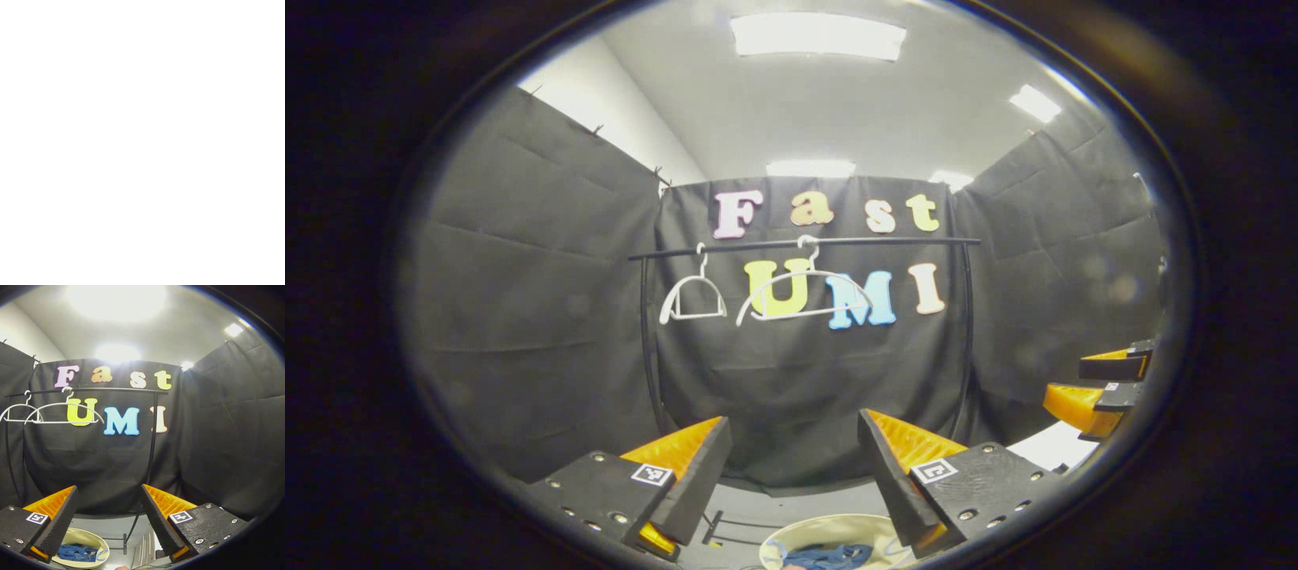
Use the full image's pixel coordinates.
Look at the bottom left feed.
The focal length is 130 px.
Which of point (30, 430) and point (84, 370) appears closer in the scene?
point (30, 430)

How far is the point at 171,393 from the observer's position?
4.287ft

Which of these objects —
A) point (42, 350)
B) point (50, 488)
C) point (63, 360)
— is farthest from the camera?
point (42, 350)

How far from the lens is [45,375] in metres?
1.013

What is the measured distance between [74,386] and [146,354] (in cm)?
249.3

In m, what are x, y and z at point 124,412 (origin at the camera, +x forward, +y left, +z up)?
(1.205, 0.166, 0.162)

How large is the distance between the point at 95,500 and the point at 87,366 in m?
1.619

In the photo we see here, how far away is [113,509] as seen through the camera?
1.009 meters

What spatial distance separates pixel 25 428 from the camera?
868 millimetres

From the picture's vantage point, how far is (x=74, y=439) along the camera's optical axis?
1022 millimetres

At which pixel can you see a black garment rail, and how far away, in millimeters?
[85, 390], 509 millimeters

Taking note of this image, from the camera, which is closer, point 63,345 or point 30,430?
point 30,430

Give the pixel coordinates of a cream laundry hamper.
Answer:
[78, 538]

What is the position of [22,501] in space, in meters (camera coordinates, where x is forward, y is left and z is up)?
(0.649, 1.189, -0.930)

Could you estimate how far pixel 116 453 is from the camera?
111.6 centimetres

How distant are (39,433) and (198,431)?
1.462 metres

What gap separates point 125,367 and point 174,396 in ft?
2.082

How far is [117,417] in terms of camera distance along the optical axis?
1180 millimetres

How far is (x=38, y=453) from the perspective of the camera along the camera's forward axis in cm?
89.3
